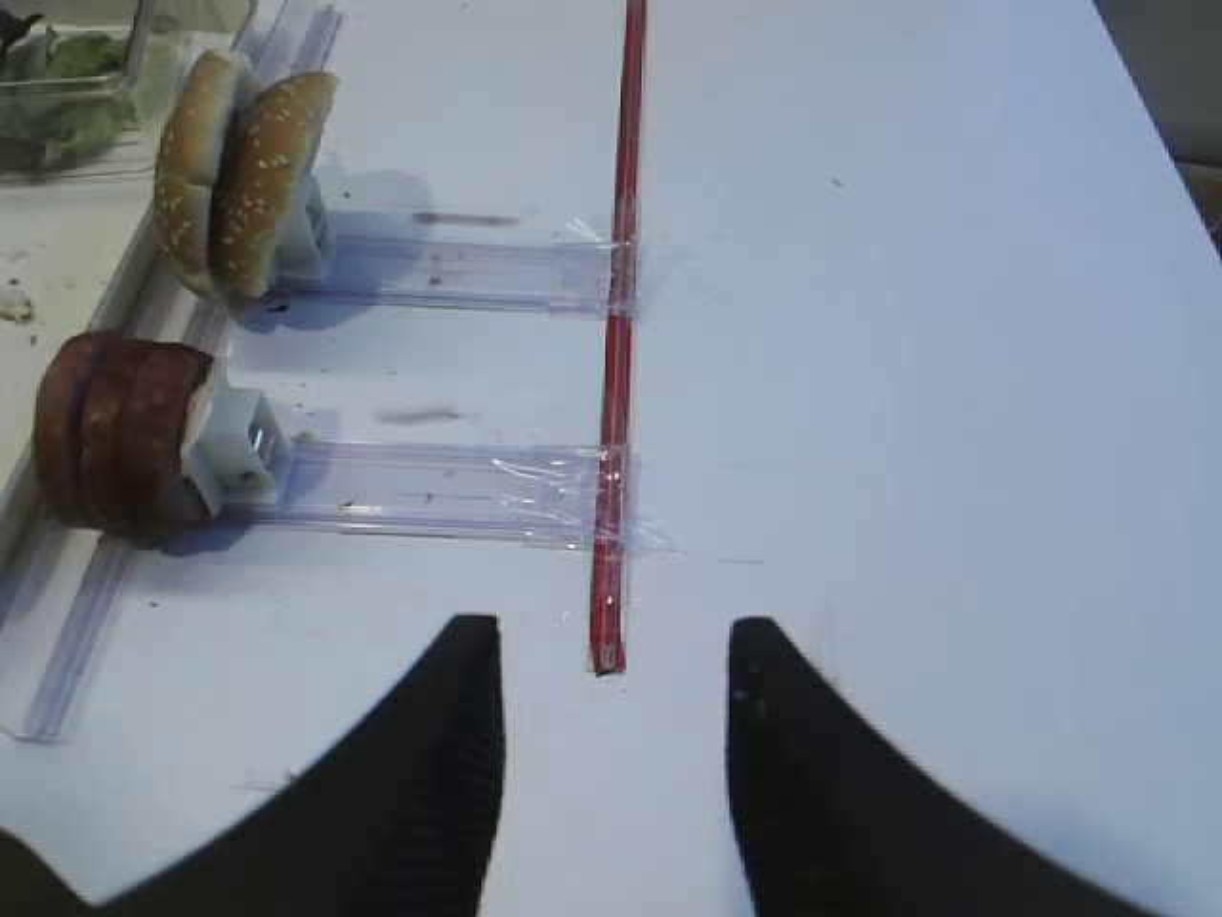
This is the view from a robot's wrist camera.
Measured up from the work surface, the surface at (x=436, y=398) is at 0.0 cm.
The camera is 28.7 cm above the work surface.
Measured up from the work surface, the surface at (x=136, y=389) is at 5.8 cm.
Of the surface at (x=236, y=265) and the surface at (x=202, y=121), the surface at (x=236, y=265) is lower.
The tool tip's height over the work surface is 17.1 cm.
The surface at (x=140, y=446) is 5.2 cm above the work surface.
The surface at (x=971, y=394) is 0.0 cm above the work surface.
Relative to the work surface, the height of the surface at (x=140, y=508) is 3.6 cm.
